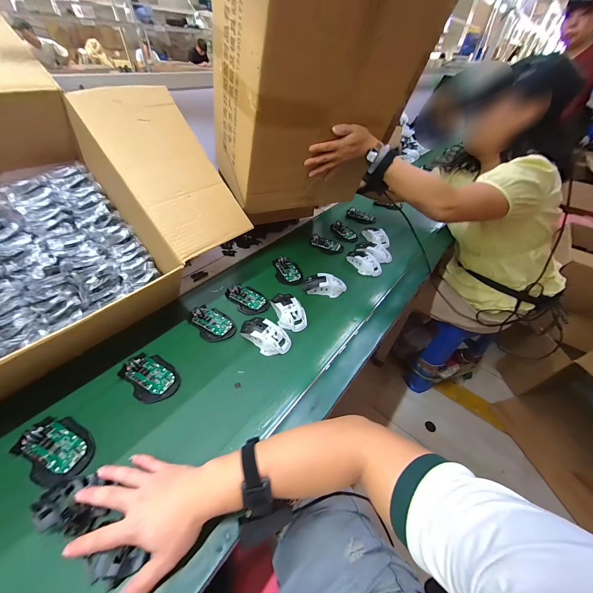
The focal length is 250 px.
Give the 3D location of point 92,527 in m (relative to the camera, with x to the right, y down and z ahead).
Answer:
(-0.266, 0.302, 0.326)

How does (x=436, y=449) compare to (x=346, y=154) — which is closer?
(x=346, y=154)

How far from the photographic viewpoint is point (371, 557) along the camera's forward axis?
15.58 inches

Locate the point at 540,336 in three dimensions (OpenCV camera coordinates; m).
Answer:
(0.890, 0.147, 0.909)

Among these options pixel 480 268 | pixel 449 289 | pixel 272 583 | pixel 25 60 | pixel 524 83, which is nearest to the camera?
pixel 25 60

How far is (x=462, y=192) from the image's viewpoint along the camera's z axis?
518 mm

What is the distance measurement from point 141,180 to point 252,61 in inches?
10.89

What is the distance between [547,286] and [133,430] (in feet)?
3.836

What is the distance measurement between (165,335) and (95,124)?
0.404 metres

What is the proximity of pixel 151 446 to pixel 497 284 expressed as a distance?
1.011 metres

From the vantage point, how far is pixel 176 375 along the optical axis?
1.557 ft

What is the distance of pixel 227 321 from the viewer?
1.858ft

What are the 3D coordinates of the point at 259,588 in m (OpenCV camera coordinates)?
(-0.072, 0.569, 0.486)

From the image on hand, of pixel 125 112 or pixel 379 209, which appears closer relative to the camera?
pixel 125 112

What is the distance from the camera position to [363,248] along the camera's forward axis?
75.4cm

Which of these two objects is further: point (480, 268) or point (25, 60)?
point (480, 268)

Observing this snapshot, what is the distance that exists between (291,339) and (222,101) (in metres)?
0.517

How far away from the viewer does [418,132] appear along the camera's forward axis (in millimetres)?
1874

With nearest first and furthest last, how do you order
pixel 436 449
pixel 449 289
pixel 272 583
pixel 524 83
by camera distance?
pixel 272 583, pixel 524 83, pixel 449 289, pixel 436 449

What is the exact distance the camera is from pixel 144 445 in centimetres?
39.2

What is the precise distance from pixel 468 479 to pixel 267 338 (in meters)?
0.364

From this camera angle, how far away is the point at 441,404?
46.01 inches

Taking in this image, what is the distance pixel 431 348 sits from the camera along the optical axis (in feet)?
3.859
